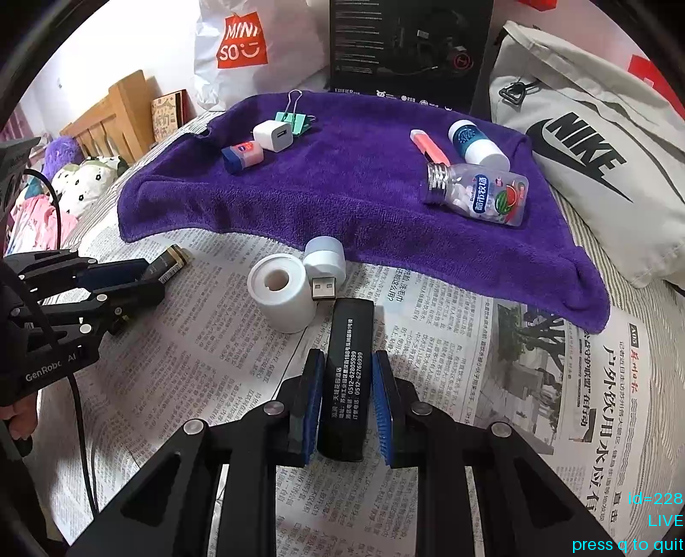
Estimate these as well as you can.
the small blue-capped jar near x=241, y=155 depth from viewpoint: 19.2 cm
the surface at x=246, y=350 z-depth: 12.7 cm
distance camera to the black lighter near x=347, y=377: 11.1 cm
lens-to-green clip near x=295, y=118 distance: 23.0 cm
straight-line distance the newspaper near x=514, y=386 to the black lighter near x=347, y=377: 9.1 cm
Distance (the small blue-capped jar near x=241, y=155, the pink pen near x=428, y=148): 16.8 cm
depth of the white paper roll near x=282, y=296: 11.1 cm
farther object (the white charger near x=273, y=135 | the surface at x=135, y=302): The white charger near x=273, y=135
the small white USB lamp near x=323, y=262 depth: 13.1 cm
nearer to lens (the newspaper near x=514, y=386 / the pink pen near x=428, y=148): The newspaper
